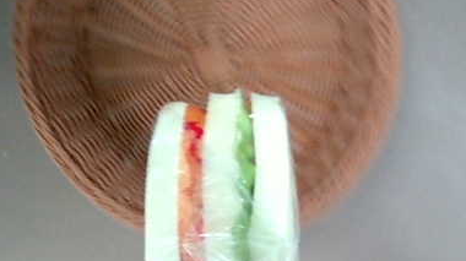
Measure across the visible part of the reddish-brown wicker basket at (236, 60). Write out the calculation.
Real size ~ 29.1 cm
Edge pixels: (17, 60), (399, 60)
Size in pixels = 399 - 17 = 382 px
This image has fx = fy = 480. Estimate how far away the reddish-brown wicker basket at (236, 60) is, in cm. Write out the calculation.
Depth = focal length * real size / size in pixels = 480 * 29.1 / 382 = 36.6 cm
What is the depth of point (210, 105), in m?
0.169
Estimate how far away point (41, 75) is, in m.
0.376
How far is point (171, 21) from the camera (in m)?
0.395
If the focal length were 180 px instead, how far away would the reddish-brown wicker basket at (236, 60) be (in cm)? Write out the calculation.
Depth = focal length * real size / size in pixels = 180 * 29.1 / 382 = 13.7 cm
